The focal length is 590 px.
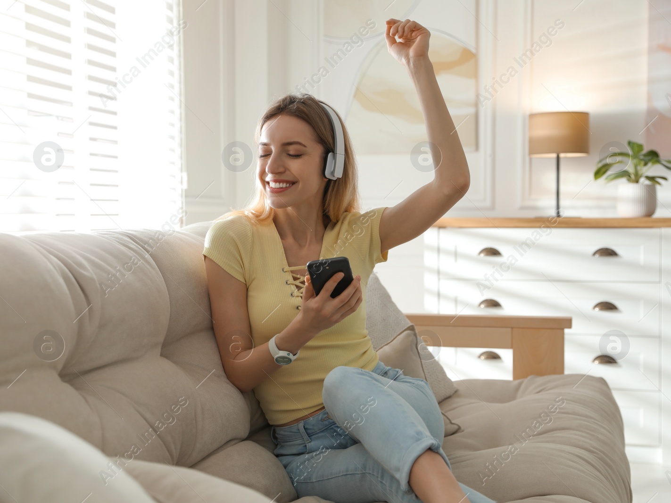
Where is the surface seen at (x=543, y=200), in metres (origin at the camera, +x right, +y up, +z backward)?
(1.08, 0.27, -3.07)

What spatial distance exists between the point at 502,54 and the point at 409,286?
4.37 feet

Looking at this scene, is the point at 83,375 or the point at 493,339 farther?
the point at 493,339

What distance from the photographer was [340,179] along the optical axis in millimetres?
1397

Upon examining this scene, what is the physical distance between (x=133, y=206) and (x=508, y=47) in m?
2.08

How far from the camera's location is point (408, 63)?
1304 millimetres

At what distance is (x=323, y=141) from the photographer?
1.30 metres

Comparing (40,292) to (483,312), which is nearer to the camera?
(40,292)

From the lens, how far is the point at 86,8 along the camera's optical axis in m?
2.07

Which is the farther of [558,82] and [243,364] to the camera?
[558,82]

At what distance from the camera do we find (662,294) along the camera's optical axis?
243 centimetres

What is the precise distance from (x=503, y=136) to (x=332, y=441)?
8.03ft

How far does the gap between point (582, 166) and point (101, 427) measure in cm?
280

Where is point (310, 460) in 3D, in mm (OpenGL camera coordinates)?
(-45, -375, -1054)

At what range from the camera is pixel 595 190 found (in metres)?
2.98

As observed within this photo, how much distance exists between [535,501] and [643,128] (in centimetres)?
246

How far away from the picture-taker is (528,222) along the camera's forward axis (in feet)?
8.30

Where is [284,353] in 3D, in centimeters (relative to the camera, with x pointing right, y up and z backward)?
(-9, -19, -107)

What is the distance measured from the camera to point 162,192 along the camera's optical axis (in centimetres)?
247

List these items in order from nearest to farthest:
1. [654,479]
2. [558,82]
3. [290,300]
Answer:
[290,300]
[654,479]
[558,82]

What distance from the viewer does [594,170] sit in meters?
2.95

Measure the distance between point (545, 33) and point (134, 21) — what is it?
2.02 m

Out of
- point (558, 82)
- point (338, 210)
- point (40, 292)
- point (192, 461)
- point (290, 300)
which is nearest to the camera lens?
point (40, 292)
